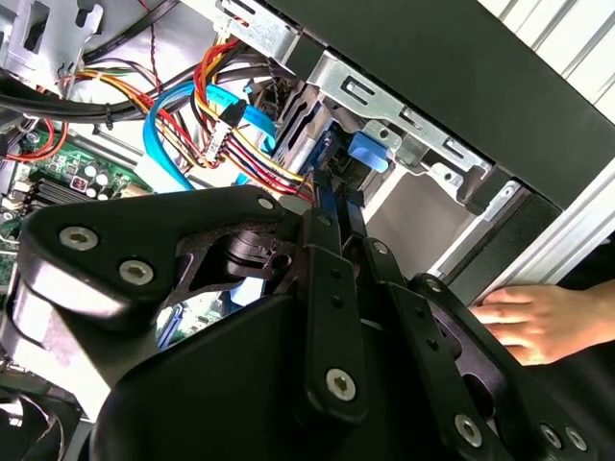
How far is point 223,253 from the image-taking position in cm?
11.0

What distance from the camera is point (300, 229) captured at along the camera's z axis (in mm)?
118

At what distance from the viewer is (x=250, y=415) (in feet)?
0.202

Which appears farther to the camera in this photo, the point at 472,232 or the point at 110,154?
the point at 110,154

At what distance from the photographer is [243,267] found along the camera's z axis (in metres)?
0.114

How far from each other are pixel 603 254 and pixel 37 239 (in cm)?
61.8

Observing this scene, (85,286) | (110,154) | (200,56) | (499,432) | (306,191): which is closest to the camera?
(85,286)

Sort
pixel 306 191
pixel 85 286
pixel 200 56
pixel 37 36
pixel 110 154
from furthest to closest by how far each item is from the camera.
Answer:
1. pixel 110 154
2. pixel 200 56
3. pixel 37 36
4. pixel 306 191
5. pixel 85 286

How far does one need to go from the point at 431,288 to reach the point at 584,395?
1.626 ft

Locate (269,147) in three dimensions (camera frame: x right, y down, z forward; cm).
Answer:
(-2.1, -4.6, 21.6)

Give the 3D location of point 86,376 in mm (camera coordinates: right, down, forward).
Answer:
(-38, 26, 65)

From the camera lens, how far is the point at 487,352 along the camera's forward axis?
0.331 feet

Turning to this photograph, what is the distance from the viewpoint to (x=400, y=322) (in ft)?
0.295

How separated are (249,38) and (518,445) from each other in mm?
130

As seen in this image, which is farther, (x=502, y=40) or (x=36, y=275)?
(x=502, y=40)

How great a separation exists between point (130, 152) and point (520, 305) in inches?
15.73

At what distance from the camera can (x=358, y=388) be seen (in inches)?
2.59

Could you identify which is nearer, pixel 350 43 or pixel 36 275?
pixel 36 275

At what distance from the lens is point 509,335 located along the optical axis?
38.6 centimetres

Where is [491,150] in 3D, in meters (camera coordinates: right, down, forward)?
(0.070, -0.029, 0.142)

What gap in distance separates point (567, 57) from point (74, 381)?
0.376 m

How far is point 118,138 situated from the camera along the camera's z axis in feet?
0.938
